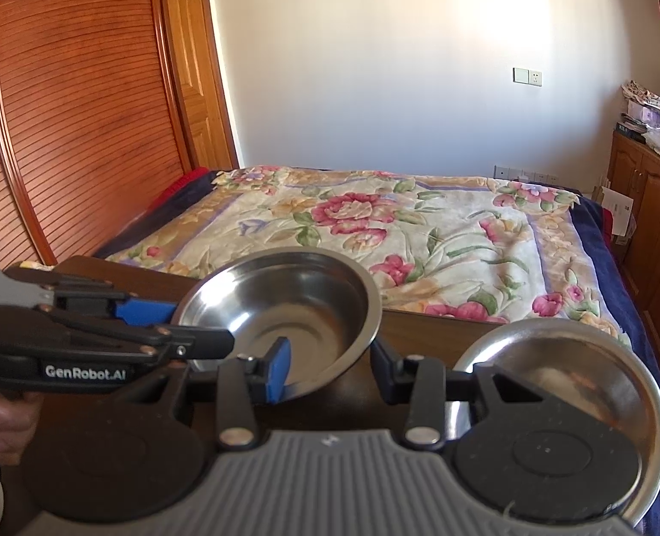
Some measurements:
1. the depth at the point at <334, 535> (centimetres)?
3.5 centimetres
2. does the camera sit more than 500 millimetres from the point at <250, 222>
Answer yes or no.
yes
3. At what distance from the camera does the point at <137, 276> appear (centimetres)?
31.0 centimetres
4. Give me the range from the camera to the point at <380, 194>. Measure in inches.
40.7 inches
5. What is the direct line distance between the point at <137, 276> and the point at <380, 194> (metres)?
0.860 metres
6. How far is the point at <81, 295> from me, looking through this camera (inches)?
5.8 inches
